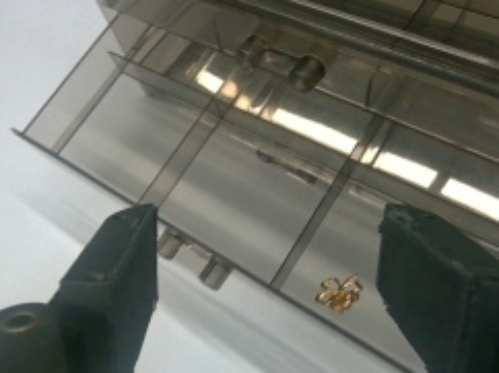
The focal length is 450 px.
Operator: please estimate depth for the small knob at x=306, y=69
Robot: 16.7 centimetres
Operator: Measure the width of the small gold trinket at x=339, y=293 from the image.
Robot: 1.7 centimetres
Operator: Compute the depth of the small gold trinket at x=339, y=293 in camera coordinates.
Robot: 18.2 centimetres
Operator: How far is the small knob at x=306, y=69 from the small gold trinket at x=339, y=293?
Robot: 8.9 centimetres
